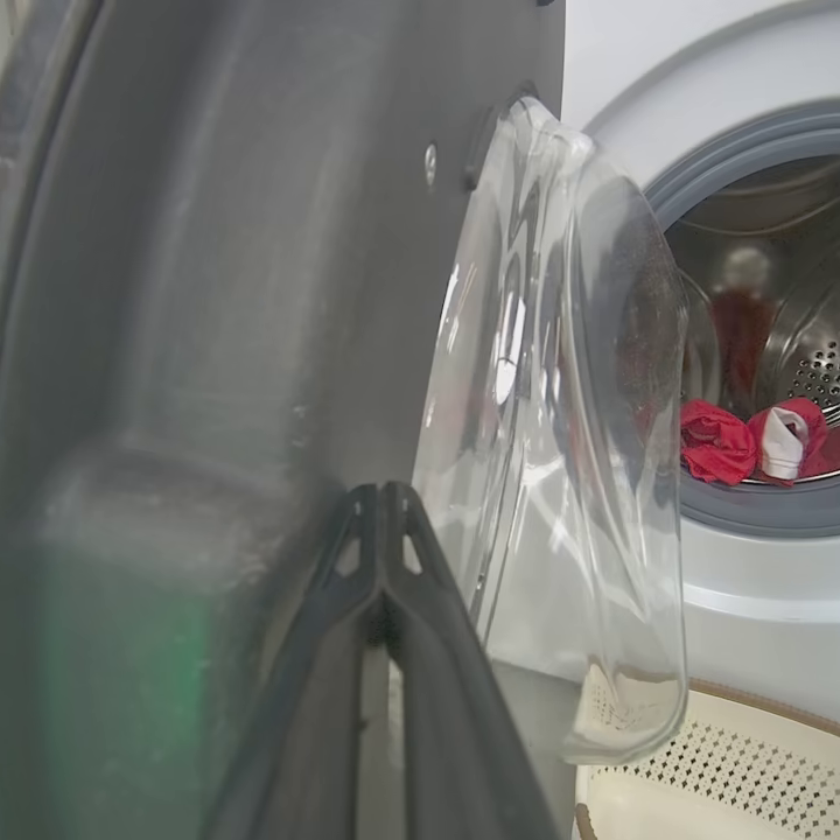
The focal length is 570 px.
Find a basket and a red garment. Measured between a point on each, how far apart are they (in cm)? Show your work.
Basket: at (767, 774), depth ≈ 57.5 cm
Red garment: at (720, 453), depth ≈ 56.9 cm
Gap across the image ≈ 33.8 cm
Depth gap = 57.5 − 56.9 = 0.6 cm
Straight-line distance = √(gap across the image² + depth gap²) = √(33.8² + 0.6²) = 33.8 cm
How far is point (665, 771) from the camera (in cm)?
61.7
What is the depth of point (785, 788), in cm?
57.0
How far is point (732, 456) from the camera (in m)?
0.56
